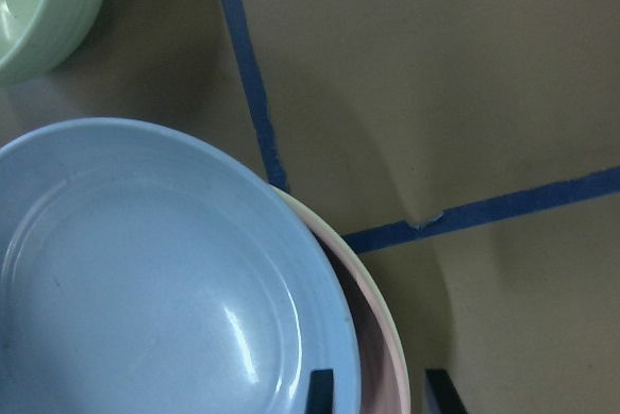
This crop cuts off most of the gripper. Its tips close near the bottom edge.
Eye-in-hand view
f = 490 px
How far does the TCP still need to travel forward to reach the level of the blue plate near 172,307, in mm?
68 mm
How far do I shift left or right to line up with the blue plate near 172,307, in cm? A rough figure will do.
left by 9 cm
